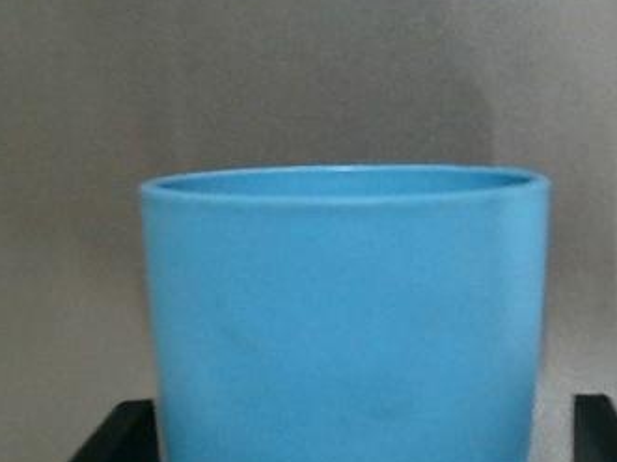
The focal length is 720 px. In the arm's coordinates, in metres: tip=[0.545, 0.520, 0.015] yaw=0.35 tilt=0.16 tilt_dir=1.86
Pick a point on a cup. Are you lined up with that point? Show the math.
Cup: at (347, 373)
Where the gripper would land: (367, 423)
Offset right in the picture ≈ -0.001 m
Offset up in the picture ≈ 0.024 m
Picture right, in the arm's axes = (cos(yaw), sin(yaw)) = (cos(0.35), sin(0.35)) = (0.939, 0.343)
Picture up, in the arm's axes = (-sin(yaw), cos(yaw)) = (-0.343, 0.939)
Move = offset right * picture right + offset up * picture up = -0.001 * (0.939, 0.343) + 0.024 * (-0.343, 0.939) = (-0.009, 0.022) m
Goal = tip + move = (0.545, 0.520) + (-0.009, 0.022) = (0.536, 0.542) m
Length of the move = sqrt((-0.009)^2 + 0.022^2) = 0.024 m
Lined up (within 0.02 m)? 0.024 >= 0.02, so no
